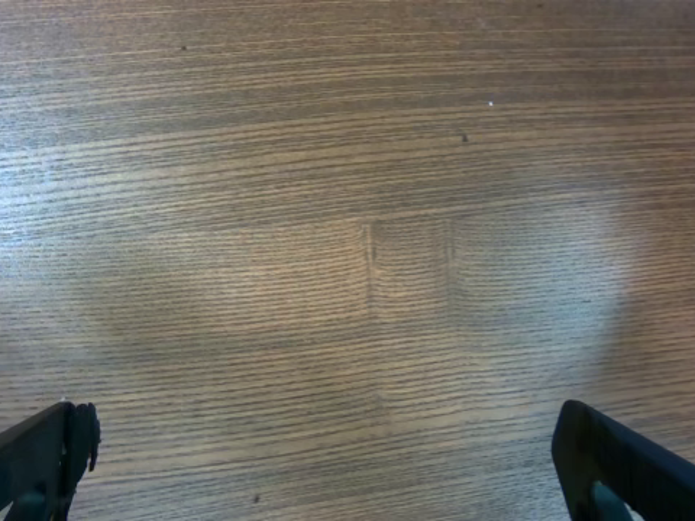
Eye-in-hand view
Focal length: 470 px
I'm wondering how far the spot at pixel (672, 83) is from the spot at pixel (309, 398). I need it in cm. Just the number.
22.8
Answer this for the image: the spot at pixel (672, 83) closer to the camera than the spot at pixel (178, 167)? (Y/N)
N
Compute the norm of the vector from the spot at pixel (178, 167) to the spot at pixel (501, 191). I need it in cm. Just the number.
14.1
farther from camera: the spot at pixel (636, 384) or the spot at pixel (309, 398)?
spot at pixel (636, 384)
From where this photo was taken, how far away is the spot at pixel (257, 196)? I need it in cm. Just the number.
19.4
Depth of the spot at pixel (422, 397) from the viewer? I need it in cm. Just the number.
20.8
